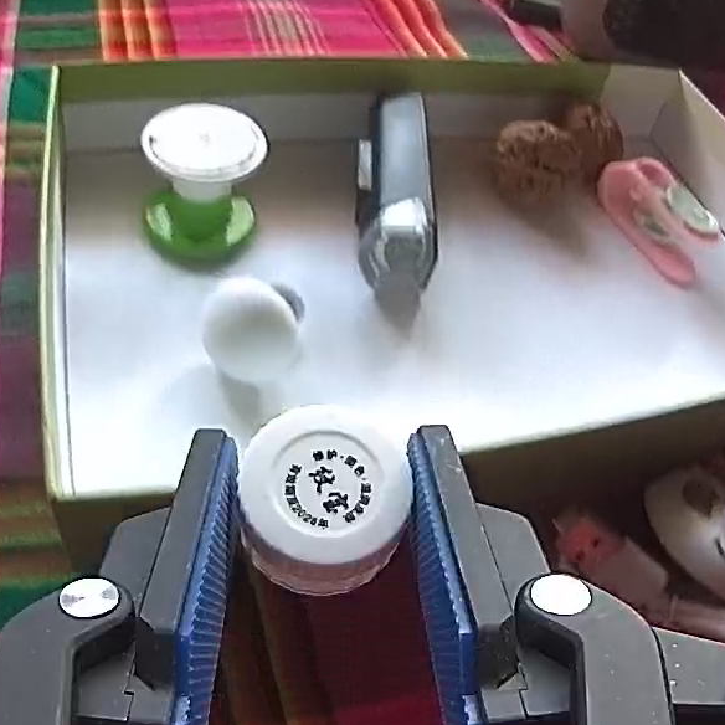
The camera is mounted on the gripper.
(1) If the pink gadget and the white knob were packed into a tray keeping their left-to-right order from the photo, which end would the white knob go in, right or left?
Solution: Left
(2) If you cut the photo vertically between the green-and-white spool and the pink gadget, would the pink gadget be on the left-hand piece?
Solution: No
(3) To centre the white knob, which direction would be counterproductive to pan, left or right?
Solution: Right
